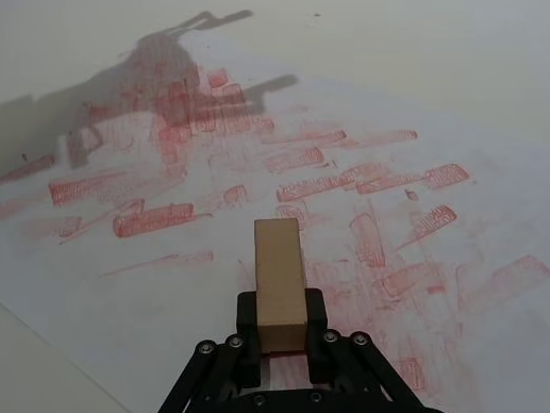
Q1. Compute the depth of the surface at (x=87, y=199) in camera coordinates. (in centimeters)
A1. 23.5 cm

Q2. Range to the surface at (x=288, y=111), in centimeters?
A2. 25.2 cm

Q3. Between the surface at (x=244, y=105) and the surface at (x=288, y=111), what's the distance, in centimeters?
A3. 2.9 cm

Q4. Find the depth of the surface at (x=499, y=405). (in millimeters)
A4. 160 mm

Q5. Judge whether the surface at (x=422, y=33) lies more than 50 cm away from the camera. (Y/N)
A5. N

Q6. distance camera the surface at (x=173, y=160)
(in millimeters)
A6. 244 mm

